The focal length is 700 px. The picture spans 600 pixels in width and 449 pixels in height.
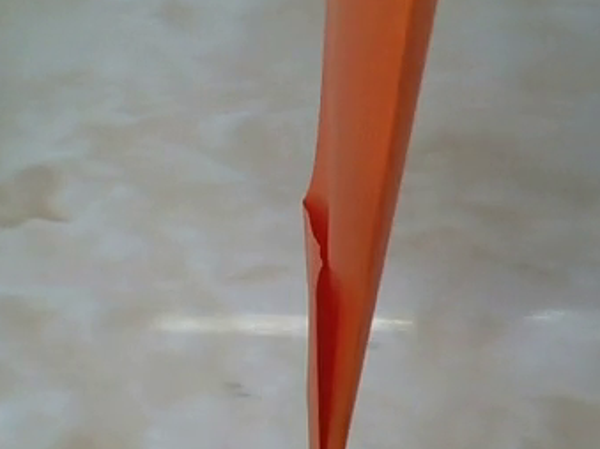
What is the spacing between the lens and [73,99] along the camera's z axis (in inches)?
12.13

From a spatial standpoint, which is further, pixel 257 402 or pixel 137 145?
pixel 137 145

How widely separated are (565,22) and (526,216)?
2.92 inches

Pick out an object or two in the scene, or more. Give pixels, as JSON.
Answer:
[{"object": "paper plane", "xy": [377, 101]}]

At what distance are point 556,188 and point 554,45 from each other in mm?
54

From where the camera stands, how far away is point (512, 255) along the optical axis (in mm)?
254

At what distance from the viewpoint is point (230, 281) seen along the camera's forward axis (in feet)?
0.92

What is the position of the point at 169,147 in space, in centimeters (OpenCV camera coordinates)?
(-5.4, -3.2, 29.4)

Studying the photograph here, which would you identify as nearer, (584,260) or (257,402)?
(584,260)

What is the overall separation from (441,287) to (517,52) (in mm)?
93

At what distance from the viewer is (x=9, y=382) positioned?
301mm

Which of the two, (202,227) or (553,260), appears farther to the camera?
(202,227)

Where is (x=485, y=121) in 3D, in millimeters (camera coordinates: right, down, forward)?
(70, -39, 263)

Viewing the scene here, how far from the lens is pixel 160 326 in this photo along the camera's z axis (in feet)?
0.94

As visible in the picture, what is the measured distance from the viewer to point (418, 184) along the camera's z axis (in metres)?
0.27

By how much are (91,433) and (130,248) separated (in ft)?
0.26

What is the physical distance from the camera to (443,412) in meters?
0.25

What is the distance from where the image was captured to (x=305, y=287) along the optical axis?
272 mm
